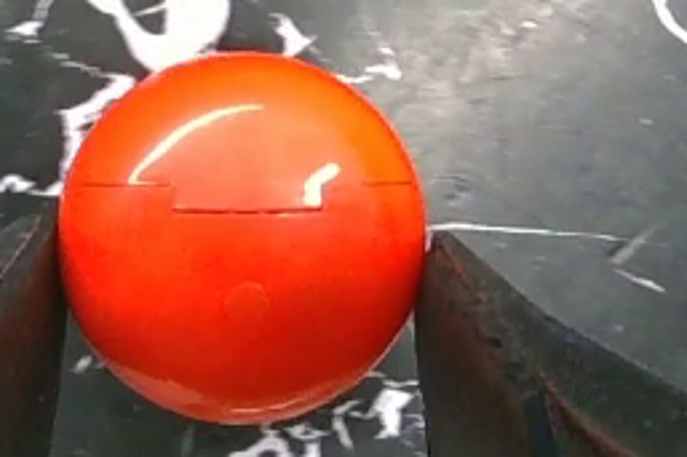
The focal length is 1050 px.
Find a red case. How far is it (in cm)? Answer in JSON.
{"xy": [241, 191], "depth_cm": 13.0}
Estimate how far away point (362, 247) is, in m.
0.13
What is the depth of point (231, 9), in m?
0.16
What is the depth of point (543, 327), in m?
0.10
